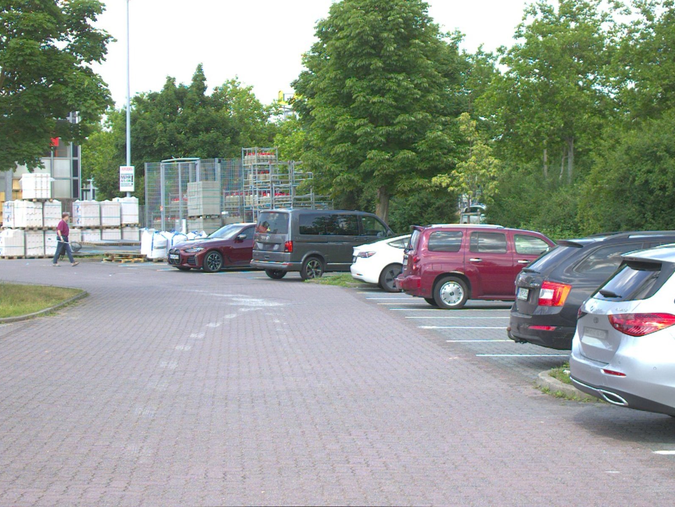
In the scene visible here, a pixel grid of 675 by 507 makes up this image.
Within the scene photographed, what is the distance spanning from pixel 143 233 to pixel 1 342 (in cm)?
4033

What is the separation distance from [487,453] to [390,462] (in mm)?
940

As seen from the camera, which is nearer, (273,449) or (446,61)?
(273,449)

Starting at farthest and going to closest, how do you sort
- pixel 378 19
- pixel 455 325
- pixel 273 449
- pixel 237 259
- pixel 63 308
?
1. pixel 378 19
2. pixel 237 259
3. pixel 63 308
4. pixel 455 325
5. pixel 273 449

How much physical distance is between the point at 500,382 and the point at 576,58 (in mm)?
54461

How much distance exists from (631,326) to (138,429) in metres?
3.73

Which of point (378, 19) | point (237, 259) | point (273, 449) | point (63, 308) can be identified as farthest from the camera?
point (378, 19)

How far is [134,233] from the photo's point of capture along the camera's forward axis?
5866cm

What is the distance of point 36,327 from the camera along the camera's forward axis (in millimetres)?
21775

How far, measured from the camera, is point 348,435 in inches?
423

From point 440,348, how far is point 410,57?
96.2 feet

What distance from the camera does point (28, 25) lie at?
1049 inches

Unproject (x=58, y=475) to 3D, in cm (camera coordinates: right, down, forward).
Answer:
(-173, 136, 891)

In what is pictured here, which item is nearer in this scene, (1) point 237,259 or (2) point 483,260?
(2) point 483,260

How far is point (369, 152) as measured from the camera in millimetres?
47187

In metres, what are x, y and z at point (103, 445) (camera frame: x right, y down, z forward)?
(-1.64, 1.33, 10.12)

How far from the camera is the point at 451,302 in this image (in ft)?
87.6

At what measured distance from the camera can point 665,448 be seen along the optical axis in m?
10.3

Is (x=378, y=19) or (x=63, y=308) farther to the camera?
(x=378, y=19)

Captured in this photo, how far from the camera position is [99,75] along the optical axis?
29078 mm

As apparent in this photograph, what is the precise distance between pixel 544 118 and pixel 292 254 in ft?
105

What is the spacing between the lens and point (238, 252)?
143 feet

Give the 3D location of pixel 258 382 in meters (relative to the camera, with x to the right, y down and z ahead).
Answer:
(-0.79, 1.28, 14.46)
